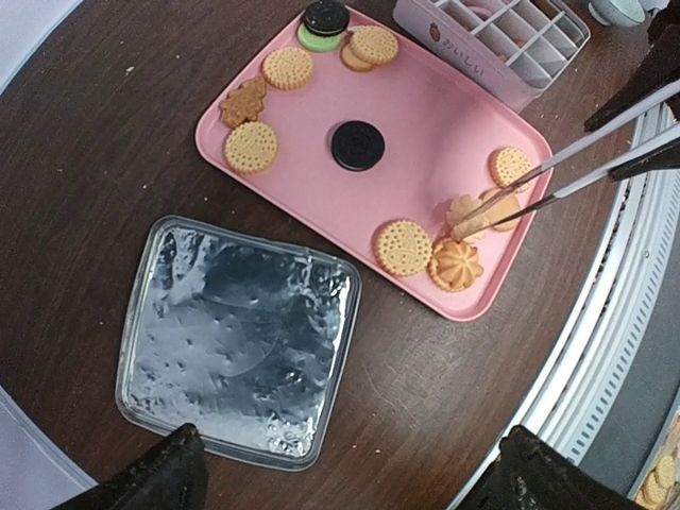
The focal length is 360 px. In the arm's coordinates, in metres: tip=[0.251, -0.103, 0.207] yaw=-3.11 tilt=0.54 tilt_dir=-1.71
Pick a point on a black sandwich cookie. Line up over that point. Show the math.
Black sandwich cookie: at (326, 16)
Spot straight below the gripper: (329, 356)
Offset right in the image ≈ -0.009 m
Offset up in the image ≈ 0.320 m
Image right, in the arm's axes = (cos(yaw), sin(yaw)) = (cos(-3.11), sin(-3.11)) = (-1.000, -0.032)
Image up, in the arm's axes = (-sin(yaw), cos(yaw)) = (0.032, -1.000)
Move = offset right × image right + offset up × image up = -0.009 × (-1.000, -0.032) + 0.320 × (0.032, -1.000) = (0.019, -0.320) m
Goal = tip + move = (0.251, -0.103) + (0.019, -0.320) = (0.270, -0.423) m
Length of the move = √(0.019² + (-0.320)²) = 0.321 m
Lined up already (within 0.02 m)? 0.321 ≥ 0.02, so no
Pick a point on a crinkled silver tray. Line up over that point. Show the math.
Crinkled silver tray: at (239, 321)
Spot straight below the gripper: (329, 356)
Offset right in the image ≈ -0.074 m
Offset up in the image ≈ 0.028 m
Image right, in the arm's axes = (cos(yaw), sin(yaw)) = (cos(-3.11), sin(-3.11)) = (-1.000, -0.032)
Image up, in the arm's axes = (-sin(yaw), cos(yaw)) = (0.032, -1.000)
Move = offset right × image right + offset up × image up = -0.074 × (-1.000, -0.032) + 0.028 × (0.032, -1.000) = (0.075, -0.026) m
Goal = tip + move = (0.251, -0.103) + (0.075, -0.026) = (0.326, -0.129) m
Length of the move = √(0.075² + (-0.026)²) = 0.079 m
Lined up already (within 0.02 m)? 0.079 ≥ 0.02, so no
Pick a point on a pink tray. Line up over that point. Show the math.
Pink tray: at (440, 124)
Spot straight below the gripper: (329, 356)
Offset right in the image ≈ 0.104 m
Offset up in the image ≈ 0.213 m
Image right, in the arm's axes = (cos(yaw), sin(yaw)) = (cos(-3.11), sin(-3.11)) = (-1.000, -0.032)
Image up, in the arm's axes = (-sin(yaw), cos(yaw)) = (0.032, -1.000)
Move = offset right × image right + offset up × image up = 0.104 × (-1.000, -0.032) + 0.213 × (0.032, -1.000) = (-0.097, -0.216) m
Goal = tip + move = (0.251, -0.103) + (-0.097, -0.216) = (0.154, -0.319) m
Length of the move = √((-0.097)² + (-0.216)²) = 0.237 m
Lined up already (within 0.02 m)? 0.237 ≥ 0.02, so no
